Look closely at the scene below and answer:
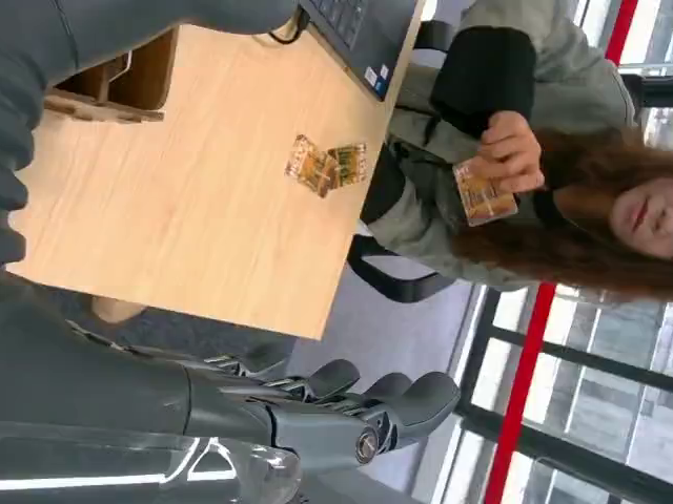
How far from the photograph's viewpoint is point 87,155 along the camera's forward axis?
0.35 m

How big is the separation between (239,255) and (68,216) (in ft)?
0.62

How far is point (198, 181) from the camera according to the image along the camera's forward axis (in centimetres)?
44.5

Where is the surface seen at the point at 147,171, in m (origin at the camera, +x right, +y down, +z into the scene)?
(-0.167, -0.071, 0.398)

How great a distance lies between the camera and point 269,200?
0.53 metres

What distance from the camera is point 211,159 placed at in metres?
0.45

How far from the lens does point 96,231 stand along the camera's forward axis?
1.216ft

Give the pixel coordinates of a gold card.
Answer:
(484, 195)

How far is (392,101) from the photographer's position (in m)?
0.70

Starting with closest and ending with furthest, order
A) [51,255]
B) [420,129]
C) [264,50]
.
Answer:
[51,255] → [264,50] → [420,129]

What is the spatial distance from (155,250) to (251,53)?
0.736ft

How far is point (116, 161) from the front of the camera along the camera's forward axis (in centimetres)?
37.3

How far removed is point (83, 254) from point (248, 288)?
0.654ft

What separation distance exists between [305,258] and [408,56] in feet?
1.18

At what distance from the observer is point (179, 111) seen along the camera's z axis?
411mm

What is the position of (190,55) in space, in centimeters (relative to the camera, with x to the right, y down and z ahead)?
(-13.3, -17.9, 41.0)

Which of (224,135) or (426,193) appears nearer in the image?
(224,135)

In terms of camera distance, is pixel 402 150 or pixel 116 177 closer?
pixel 116 177
